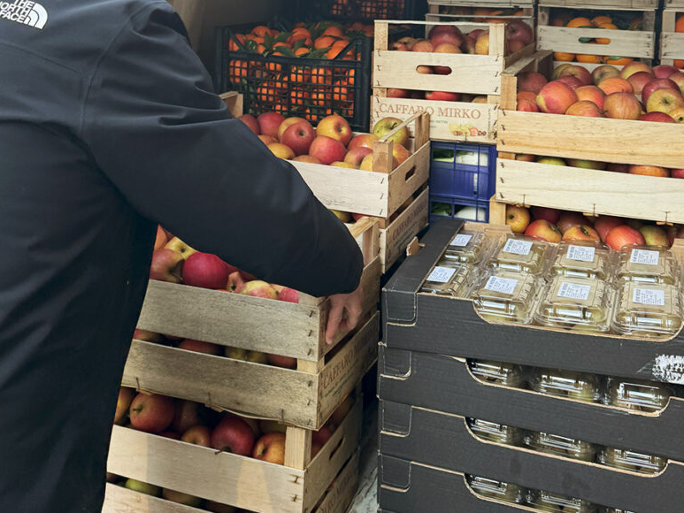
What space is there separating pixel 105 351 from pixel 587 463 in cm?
111

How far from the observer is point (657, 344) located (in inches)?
71.1

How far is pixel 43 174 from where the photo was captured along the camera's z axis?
1263 millimetres

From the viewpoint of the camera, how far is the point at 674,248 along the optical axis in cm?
239

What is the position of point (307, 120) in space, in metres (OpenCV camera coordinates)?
(-0.13, -0.53, 3.20)

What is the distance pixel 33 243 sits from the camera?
4.19 ft

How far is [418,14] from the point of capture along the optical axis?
438 centimetres

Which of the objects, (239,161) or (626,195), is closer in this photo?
(239,161)

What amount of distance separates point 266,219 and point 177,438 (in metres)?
1.18

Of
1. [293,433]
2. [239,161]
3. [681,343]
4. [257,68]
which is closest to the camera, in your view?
[239,161]

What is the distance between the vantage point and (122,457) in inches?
91.7

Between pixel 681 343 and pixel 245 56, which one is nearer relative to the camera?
pixel 681 343

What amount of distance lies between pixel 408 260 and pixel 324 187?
0.44m

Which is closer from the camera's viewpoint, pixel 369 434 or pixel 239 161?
pixel 239 161

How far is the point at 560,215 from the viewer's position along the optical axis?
9.09 feet

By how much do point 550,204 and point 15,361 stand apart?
177cm

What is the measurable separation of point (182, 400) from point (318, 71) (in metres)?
1.42

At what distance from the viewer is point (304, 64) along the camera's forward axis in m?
3.17

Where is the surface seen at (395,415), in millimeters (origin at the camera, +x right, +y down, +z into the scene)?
(134, 400, 2084)

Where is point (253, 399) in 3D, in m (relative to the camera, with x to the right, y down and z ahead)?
(-0.23, 0.37, 2.14)

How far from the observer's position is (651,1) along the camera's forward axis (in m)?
3.53

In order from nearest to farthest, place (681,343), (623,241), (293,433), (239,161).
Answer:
(239,161), (681,343), (293,433), (623,241)

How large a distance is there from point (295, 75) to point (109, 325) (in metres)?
1.91
